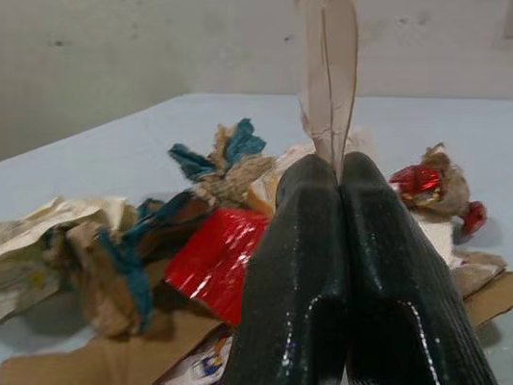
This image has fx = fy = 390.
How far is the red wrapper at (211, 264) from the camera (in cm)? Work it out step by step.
Physical size ≈ 6.0 cm
Edges: (201, 301), (227, 208)
Apparent size = √((227 − 201)² + (301 − 208)²) = 97 px
Depth = focal length × physical size / apparent size = 390 × 6.0 / 97 = 24.1 cm
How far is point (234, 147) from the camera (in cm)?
37.7
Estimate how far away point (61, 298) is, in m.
0.243
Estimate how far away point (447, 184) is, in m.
0.288
